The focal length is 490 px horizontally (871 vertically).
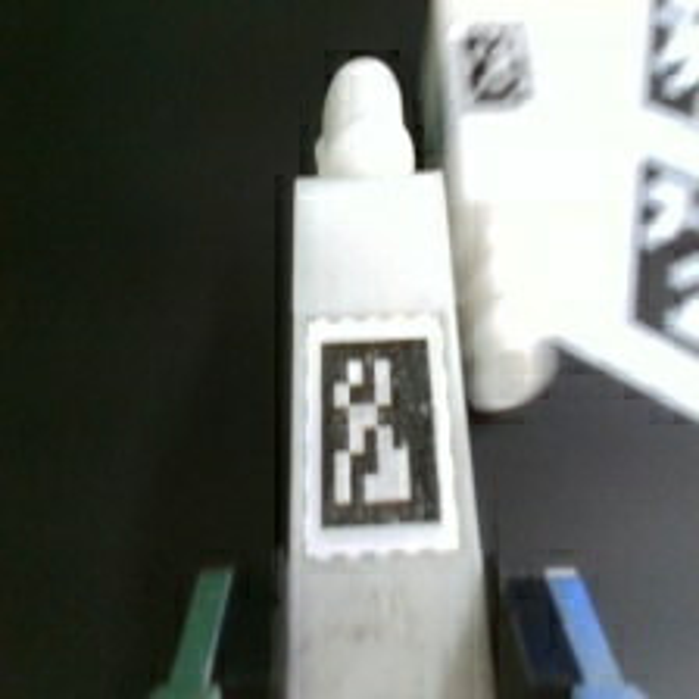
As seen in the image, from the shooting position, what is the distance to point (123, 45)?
20.5 centimetres

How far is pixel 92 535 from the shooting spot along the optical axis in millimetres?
142

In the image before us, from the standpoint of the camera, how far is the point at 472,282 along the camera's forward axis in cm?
14.5

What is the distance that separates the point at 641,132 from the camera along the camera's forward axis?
19.2 centimetres

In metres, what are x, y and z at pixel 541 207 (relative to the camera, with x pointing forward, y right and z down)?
(0.145, 0.055, -0.023)

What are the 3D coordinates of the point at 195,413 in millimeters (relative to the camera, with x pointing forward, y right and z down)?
(154, -50, 12)

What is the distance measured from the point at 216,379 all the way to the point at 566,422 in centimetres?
11.1

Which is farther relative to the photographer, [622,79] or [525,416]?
[622,79]

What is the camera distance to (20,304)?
0.540ft

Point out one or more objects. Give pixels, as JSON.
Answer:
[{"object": "leg", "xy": [382, 376]}]

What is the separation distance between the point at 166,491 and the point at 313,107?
99mm

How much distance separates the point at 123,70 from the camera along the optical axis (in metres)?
0.200

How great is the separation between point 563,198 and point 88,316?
0.167 m

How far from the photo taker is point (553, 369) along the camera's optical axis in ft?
0.528

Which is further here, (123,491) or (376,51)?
(376,51)

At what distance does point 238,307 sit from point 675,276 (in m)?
0.151

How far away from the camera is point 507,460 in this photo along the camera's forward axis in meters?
0.151

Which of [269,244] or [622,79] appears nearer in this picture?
[269,244]
